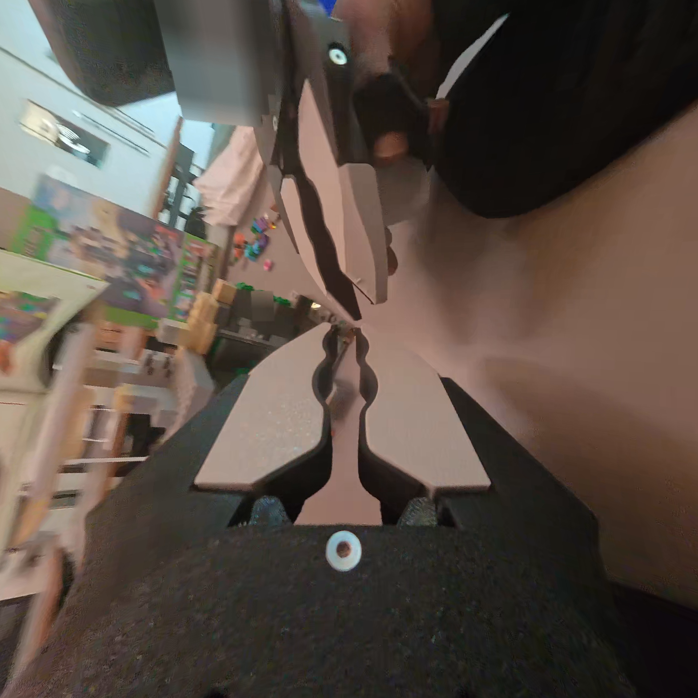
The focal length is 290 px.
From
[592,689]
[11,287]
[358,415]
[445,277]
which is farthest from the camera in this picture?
[11,287]

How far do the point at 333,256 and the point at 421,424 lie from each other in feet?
0.36

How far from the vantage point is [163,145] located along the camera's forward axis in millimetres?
4481

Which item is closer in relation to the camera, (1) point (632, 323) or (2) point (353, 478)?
(1) point (632, 323)

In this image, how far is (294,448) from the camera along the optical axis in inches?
2.78

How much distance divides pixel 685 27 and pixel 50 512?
17.408 ft

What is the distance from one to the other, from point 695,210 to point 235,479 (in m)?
0.19

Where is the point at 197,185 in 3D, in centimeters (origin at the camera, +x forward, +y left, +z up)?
(60.6, 31.4, 33.9)

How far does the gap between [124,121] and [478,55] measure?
6053mm

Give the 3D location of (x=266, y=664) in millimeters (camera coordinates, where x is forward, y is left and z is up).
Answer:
(38, 11, -41)

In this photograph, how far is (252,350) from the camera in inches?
11.24

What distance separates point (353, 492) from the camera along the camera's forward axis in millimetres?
207

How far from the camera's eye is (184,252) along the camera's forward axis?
58.0 centimetres

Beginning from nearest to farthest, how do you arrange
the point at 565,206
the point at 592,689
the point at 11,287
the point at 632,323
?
1. the point at 592,689
2. the point at 632,323
3. the point at 565,206
4. the point at 11,287

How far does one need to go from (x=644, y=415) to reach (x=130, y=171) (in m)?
5.88

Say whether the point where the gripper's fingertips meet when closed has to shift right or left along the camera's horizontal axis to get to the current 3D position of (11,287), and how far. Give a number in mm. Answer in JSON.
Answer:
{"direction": "left", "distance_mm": 413}

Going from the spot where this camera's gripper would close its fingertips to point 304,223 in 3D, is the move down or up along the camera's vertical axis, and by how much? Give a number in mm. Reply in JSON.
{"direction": "up", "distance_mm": 58}

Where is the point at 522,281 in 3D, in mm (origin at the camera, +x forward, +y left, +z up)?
(156, -92, 36)

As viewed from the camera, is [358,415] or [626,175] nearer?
[626,175]

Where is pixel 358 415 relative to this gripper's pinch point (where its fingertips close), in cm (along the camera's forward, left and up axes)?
(7.7, -0.9, -6.0)

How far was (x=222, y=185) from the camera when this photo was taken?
530 mm

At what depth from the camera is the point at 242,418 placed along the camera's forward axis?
0.257 ft

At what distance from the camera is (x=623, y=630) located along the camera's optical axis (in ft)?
0.30

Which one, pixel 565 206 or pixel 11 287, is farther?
pixel 11 287

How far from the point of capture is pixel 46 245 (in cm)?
45.1

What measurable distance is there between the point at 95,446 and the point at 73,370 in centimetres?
156.8

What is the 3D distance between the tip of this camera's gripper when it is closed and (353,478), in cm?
12.2
